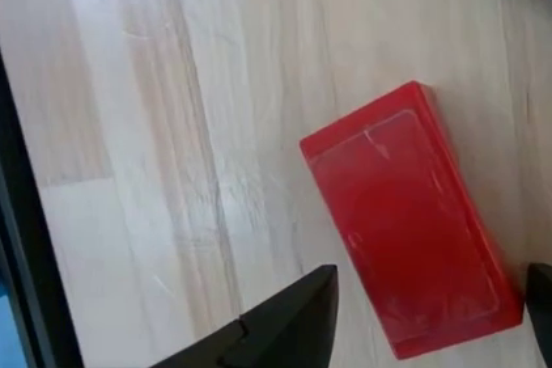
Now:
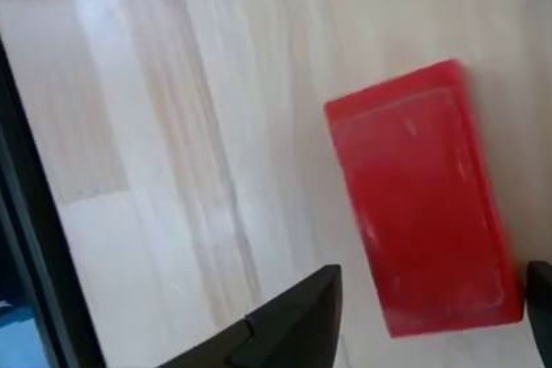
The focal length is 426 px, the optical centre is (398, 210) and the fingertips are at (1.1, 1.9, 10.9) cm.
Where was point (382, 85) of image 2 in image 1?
[350, 116]
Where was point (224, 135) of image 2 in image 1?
[211, 134]
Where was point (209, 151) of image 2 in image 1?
[195, 147]
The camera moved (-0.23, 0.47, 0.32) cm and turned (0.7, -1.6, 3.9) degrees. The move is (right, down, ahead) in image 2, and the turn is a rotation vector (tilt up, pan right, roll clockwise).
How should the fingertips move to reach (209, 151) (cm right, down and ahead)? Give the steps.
Same point in image 1: (195, 147)
Lens distortion: small
Corrected for the turn = (195, 147) rotated by (-0.7, 1.6, -3.9) degrees = (206, 166)
Parallax in y = 166 - 151 = 15 px
Pixels from centre = 166 - 210 = -44 px
Depth = (focal length · move down - pixels from centre · move ahead) / parallax = (426 · 0.47 - (-44) · 0.32) / 15 = (200.22 - (-14.08)) / 15 = 214.3 / 15 = 14.3 cm
Right of the camera = (x - centre x) · depth / focal length = (209 - 398) · 14.3 / 426 = -6.3 cm
Down from the camera = (y - centre y) · depth / focal length = (151 - 210) · 14.3 / 426 = -2.0 cm
Offset = (right, down, depth) - fingertips = (-6.3, -2.0, 14.3) - (1.1, 1.9, 10.9) = (-7.4, -3.9, 3.4) cm
Would closing now pinch that exact spot? no
